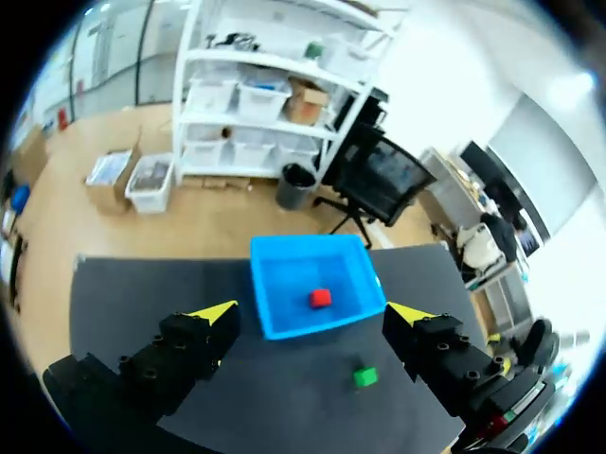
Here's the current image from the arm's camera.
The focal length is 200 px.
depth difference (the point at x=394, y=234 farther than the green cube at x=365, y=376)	156.5 cm
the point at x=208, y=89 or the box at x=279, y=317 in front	the box at x=279, y=317
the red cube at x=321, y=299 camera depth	34.6 cm
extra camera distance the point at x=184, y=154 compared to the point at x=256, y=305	83.2 cm
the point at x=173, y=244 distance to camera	101.0 cm
